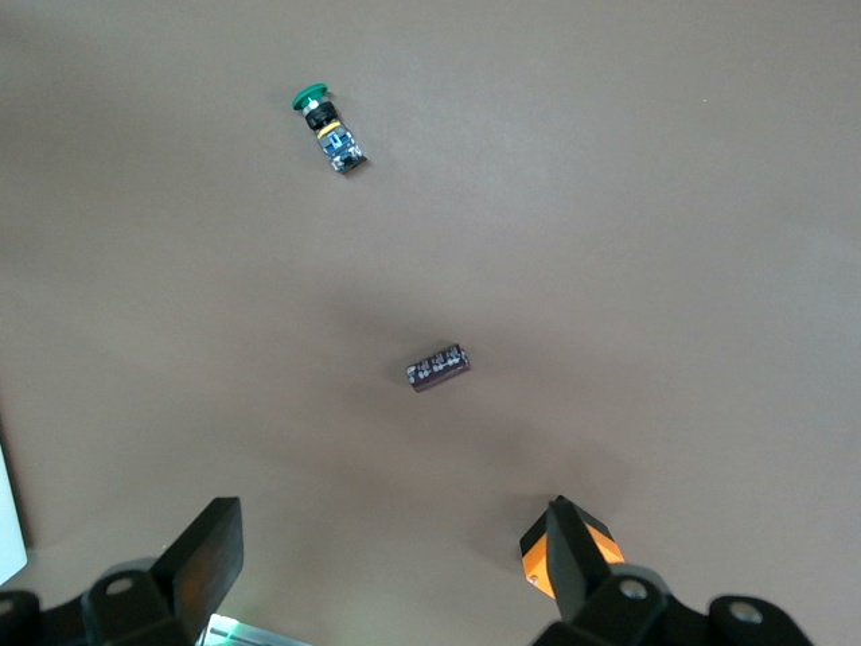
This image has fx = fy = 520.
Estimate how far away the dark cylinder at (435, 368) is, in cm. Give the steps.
Actual span ≈ 6.5 cm
Edges: (410, 382), (466, 353)
Span in pixels = √((466 - 410)² + (382 - 353)²) = 63 px
Distance from the camera = focal length × actual span / span in pixels = 520 × 6.5 / 63 = 53.7 cm
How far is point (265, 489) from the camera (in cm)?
59.8
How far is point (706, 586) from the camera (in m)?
0.599
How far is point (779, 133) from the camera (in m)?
0.497
